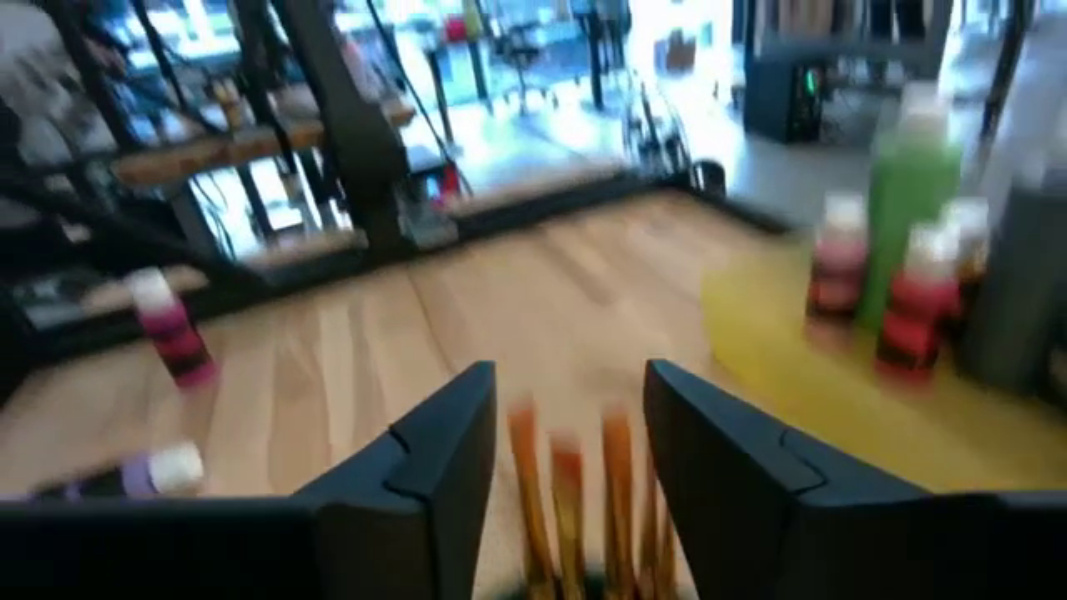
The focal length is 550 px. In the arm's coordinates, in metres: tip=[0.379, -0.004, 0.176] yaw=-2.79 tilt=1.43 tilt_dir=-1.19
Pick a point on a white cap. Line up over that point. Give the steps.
White cap: at (175, 464)
Spot straight below the gripper: below the image
Error right in the image ≈ -0.276 m
Error up in the image ≈ 0.167 m
Image right, in the arm's axes = (cos(yaw), sin(yaw)) = (cos(-2.79), sin(-2.79)) = (-0.939, -0.344)
Image up, in the arm's axes = (-sin(yaw), cos(yaw)) = (0.344, -0.939)
Move = error right × image right + error up × image up = -0.276 × (-0.939, -0.344) + 0.167 × (0.344, -0.939) = (0.317, -0.062) m
Target = tip + move = (0.379, -0.004) + (0.317, -0.062) = (0.696, -0.066) m
Distance to move = √(0.317² + (-0.062)²) = 0.323 m
Already lined up (within 0.02 m)? 0.323 ≥ 0.02, so no
